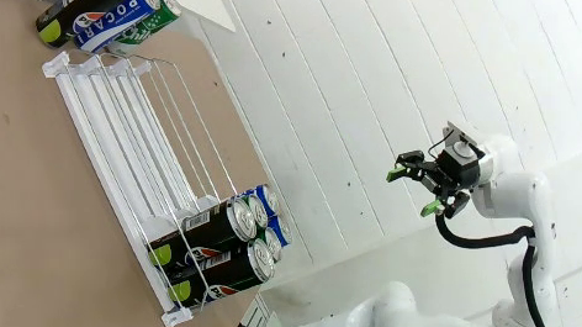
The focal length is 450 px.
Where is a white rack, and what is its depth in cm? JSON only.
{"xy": [147, 188], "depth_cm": 62.5}
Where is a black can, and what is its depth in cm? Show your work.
Position in the image: (216, 231)
Edges: (150, 260), (251, 214)
Apparent size = sqrt((251 - 150)**2 + (260 - 214)**2) = 111 px
True size ~ 14.2 cm
Distance from the camera = focal length * true size / apparent size = 450 * 14.2 / 111 = 57.6 cm
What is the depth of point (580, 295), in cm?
208.1
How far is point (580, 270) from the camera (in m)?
2.036
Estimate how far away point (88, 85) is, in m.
0.575
